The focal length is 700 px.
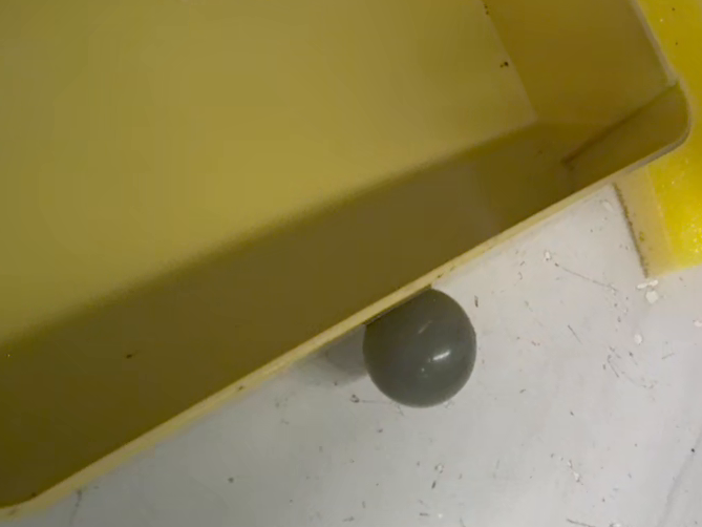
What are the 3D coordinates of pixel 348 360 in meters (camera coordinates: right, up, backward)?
(0.001, -0.027, -0.207)

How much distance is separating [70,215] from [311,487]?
0.280ft

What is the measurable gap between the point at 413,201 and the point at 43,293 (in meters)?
0.101

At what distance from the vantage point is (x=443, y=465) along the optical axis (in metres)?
0.206

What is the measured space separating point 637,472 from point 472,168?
113 mm

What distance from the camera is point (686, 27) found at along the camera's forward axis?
26.8cm

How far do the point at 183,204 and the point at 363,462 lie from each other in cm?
8.0

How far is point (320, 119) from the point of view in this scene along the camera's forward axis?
0.223 metres

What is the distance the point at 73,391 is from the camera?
18.0 centimetres

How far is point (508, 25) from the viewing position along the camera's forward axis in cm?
25.0

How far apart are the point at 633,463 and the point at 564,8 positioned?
0.143 metres

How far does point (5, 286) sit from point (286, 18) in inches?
4.10

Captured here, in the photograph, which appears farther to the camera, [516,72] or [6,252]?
[516,72]

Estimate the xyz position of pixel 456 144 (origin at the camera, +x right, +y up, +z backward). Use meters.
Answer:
(0.036, 0.036, -0.238)

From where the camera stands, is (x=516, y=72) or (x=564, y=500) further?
(x=516, y=72)

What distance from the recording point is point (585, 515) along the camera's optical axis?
0.708ft

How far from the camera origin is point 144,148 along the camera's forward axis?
202 mm

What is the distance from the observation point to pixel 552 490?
21.5 cm

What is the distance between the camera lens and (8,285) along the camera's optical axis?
182 millimetres

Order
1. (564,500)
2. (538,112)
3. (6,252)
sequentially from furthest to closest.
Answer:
(538,112), (564,500), (6,252)

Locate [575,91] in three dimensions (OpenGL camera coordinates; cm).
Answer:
(7.6, 5.4, -23.4)

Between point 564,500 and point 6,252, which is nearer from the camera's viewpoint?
point 6,252

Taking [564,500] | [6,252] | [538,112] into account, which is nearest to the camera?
[6,252]
